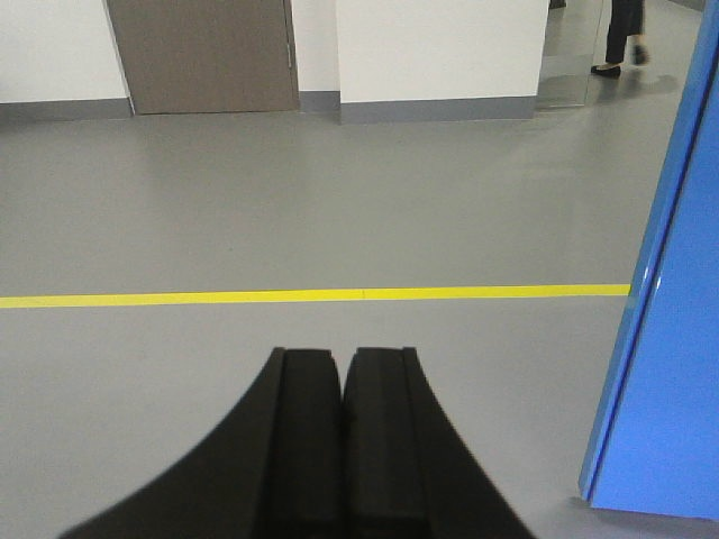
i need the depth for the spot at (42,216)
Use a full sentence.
The spot at (42,216) sits 83.5 in from the camera.

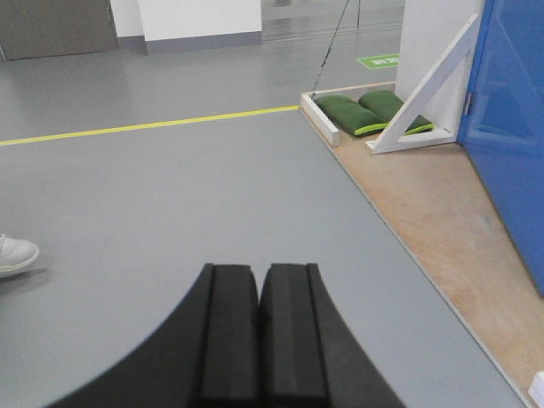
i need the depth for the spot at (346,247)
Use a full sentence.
The spot at (346,247) sits 57.2 in from the camera.

